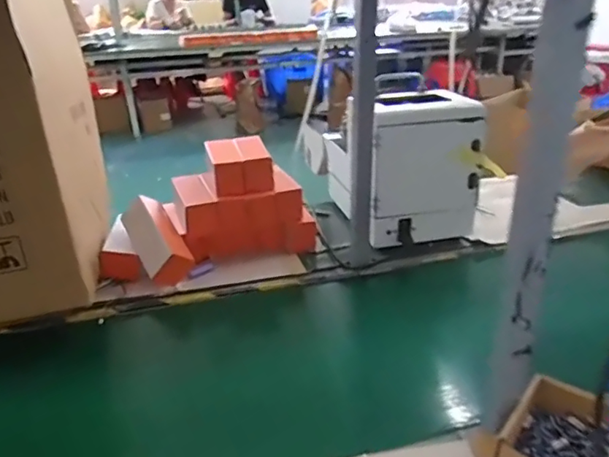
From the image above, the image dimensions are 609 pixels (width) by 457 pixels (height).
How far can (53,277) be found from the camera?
31.82 inches

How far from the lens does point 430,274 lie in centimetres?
106.0

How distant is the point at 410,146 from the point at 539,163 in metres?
0.509

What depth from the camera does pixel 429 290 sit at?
3.485ft

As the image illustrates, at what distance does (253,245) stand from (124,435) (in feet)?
1.325

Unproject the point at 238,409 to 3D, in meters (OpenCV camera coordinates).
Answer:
(-0.109, 0.298, 0.893)

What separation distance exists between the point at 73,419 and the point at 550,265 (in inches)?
36.74

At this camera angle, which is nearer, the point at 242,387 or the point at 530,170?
the point at 530,170

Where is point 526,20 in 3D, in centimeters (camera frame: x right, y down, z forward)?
(47.5, -44.5, 116.2)

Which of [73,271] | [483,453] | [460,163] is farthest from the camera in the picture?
[460,163]

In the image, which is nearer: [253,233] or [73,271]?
[73,271]

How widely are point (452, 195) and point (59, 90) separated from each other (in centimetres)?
73.3

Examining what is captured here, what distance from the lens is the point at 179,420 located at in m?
0.867

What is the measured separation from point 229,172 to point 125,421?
0.464 metres

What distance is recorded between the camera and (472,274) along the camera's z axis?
1.050 meters

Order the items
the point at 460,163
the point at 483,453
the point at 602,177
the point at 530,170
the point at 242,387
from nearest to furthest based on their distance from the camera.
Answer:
the point at 530,170 → the point at 483,453 → the point at 242,387 → the point at 460,163 → the point at 602,177

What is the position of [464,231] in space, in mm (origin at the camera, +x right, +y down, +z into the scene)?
(313, 5, 1065)

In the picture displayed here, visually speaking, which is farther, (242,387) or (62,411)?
(242,387)

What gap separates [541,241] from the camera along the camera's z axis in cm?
52.6

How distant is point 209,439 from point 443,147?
0.654 metres

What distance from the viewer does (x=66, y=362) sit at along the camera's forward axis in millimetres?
892

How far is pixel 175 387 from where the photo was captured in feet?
2.932

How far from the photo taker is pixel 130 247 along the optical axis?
3.299 feet
